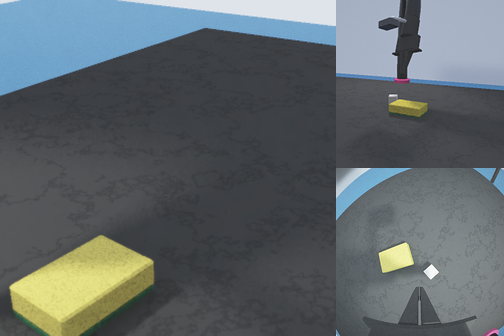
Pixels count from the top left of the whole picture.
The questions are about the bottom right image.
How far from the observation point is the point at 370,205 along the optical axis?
1.169ft

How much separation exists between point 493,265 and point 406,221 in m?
0.353

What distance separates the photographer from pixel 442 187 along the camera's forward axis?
300 mm

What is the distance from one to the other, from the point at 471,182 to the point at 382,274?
60.3cm

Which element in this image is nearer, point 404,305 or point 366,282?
point 404,305

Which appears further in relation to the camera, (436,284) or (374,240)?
(374,240)

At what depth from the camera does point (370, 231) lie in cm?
31.9

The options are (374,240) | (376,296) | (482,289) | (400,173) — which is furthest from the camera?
(400,173)

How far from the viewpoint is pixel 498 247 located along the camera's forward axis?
221 mm

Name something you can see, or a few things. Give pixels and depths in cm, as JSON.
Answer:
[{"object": "sponge", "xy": [396, 258], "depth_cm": 24.4}, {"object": "cube", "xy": [431, 272], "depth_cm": 22.2}]

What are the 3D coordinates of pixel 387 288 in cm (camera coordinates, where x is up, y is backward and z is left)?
(-12.8, -26.3, 11.1)

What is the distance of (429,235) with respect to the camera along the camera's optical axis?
27.1 cm

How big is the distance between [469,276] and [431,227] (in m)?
0.202

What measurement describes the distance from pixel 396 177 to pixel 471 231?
0.519 metres

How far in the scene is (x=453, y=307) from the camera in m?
0.218

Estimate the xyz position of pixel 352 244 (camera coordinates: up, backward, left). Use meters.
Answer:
(0.037, -0.331, 0.337)

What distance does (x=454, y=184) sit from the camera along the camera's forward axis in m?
0.295

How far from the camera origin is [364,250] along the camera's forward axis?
308 millimetres
